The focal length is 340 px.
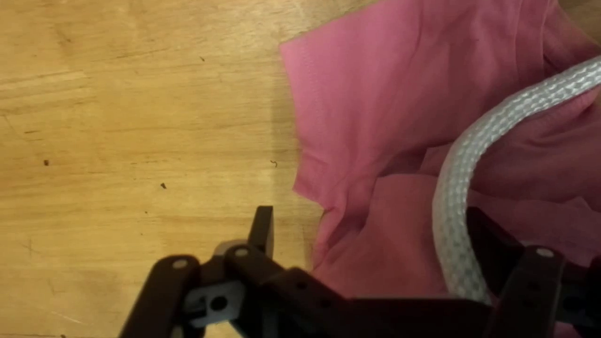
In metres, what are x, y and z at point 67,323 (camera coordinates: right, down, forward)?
(-0.211, 0.137, 0.310)

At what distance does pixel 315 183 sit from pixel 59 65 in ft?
0.622

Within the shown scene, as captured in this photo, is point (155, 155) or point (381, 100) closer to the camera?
point (381, 100)

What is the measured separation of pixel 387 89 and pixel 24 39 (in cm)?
24.0

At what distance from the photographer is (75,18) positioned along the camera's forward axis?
22.0 cm

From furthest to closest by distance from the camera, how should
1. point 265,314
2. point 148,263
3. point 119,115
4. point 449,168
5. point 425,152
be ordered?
point 148,263
point 119,115
point 425,152
point 449,168
point 265,314

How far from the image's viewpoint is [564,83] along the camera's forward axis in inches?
6.82

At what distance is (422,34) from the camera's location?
19.3 cm

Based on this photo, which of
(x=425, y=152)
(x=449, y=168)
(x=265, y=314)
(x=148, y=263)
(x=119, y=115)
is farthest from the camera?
(x=148, y=263)

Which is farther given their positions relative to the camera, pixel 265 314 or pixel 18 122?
pixel 18 122

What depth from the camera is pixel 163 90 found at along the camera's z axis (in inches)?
8.96

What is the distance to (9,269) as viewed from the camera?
0.298 meters

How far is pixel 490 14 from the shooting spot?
0.592 ft

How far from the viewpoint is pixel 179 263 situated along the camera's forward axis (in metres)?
0.106

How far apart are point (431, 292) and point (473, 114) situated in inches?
4.00

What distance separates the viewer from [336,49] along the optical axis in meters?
0.201

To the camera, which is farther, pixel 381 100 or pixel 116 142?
pixel 116 142

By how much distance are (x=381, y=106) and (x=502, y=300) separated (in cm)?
14.2

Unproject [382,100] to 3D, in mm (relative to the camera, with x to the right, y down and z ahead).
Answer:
(49, -43, 207)

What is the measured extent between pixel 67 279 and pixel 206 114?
0.198 meters

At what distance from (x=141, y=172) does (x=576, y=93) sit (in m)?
0.268

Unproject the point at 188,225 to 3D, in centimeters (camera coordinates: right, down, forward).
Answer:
(-8.5, 4.1, 25.9)

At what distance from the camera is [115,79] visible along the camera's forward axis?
23.0cm
